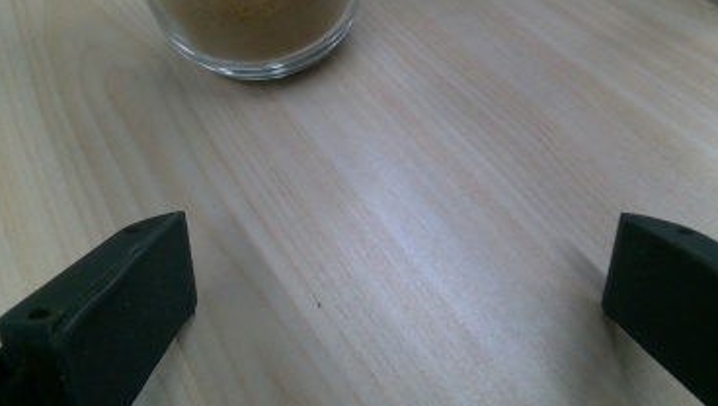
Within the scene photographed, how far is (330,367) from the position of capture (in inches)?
4.82

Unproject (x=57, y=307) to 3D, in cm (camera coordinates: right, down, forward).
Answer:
(-4.4, 1.5, 6.1)

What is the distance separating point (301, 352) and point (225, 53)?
0.361 ft

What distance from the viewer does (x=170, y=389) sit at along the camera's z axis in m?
0.112

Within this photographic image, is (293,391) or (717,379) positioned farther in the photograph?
(293,391)

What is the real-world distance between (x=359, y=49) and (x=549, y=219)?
103 millimetres

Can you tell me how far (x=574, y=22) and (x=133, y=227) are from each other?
194 millimetres

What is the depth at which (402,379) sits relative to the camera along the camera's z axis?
0.121 metres

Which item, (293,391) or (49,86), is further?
(49,86)

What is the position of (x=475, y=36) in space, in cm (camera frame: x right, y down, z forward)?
(5.1, -7.3, 18.4)

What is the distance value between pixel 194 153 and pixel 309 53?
5.8 centimetres

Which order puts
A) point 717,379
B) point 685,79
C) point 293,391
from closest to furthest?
point 717,379
point 293,391
point 685,79

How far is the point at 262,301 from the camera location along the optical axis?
0.131 metres

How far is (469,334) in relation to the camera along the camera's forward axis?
0.414 feet

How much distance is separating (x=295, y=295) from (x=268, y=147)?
0.058 meters

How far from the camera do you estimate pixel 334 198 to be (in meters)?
0.148

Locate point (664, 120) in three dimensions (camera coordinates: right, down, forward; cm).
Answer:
(11.8, -3.2, 16.2)

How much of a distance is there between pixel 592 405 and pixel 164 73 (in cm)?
19.2

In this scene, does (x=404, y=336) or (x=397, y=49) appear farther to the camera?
(x=397, y=49)

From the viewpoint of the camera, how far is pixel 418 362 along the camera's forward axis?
4.84 inches

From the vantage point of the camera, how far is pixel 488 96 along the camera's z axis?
0.552 ft

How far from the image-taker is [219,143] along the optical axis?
0.159m

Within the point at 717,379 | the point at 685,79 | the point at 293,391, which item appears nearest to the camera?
the point at 717,379
